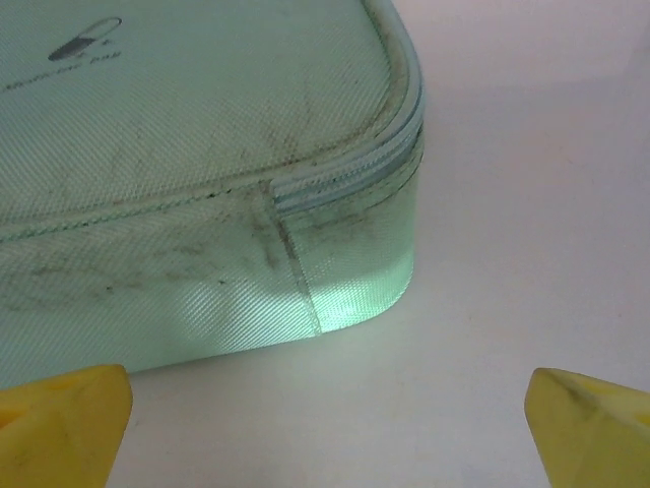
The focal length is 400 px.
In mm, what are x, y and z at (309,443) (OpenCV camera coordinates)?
(-5, 70, 140)

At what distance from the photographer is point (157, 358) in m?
0.15

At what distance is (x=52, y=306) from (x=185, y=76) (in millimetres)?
83

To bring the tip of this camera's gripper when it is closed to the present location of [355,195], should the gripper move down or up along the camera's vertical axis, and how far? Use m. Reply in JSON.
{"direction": "up", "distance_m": 0.047}

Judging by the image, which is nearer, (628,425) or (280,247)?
(628,425)

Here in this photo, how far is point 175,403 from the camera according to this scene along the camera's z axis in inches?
6.12

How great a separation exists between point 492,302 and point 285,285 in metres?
0.09

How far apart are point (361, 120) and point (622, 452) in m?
0.09

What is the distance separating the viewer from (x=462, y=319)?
0.16m

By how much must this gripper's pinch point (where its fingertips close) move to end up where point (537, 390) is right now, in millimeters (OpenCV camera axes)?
(48, 0, -4)

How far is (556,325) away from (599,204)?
0.233 ft

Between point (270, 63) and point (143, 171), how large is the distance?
5.4 centimetres

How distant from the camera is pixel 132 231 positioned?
10.1 cm

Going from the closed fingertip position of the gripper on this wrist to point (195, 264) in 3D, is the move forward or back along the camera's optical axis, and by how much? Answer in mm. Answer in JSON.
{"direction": "forward", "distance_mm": 18}

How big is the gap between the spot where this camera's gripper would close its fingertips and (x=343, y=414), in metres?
0.06

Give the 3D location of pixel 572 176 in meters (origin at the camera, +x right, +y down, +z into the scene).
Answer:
(0.125, -0.034, 0.199)

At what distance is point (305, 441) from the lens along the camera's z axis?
0.14 m

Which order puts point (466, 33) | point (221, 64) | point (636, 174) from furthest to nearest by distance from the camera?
point (466, 33), point (636, 174), point (221, 64)

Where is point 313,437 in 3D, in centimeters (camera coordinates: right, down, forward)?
(-0.3, 6.9, 14.1)

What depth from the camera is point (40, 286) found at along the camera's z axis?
110 millimetres

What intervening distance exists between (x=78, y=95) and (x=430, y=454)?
17.1 cm

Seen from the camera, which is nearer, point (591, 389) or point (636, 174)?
point (591, 389)

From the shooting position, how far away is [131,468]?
0.14m

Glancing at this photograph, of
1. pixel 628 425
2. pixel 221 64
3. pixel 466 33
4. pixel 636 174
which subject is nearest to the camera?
pixel 628 425

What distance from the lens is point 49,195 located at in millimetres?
104

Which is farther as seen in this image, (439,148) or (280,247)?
(439,148)

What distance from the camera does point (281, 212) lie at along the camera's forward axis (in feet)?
0.34
